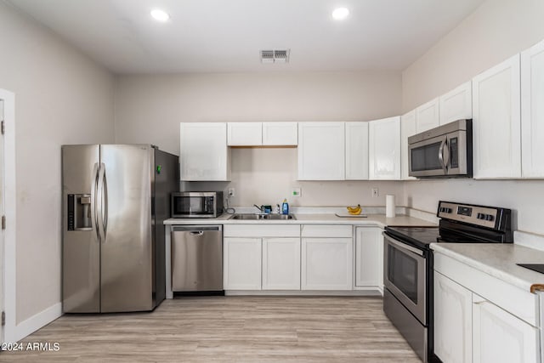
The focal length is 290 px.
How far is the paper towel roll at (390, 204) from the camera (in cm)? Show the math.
Edges: (390, 194), (390, 217)
True size ≈ 28.4 cm
Size in pixels = 217 − 194 = 23 px
Distance = focal length × true size ÷ size in pixels = 290 × 28.4 ÷ 23 = 358.1 cm
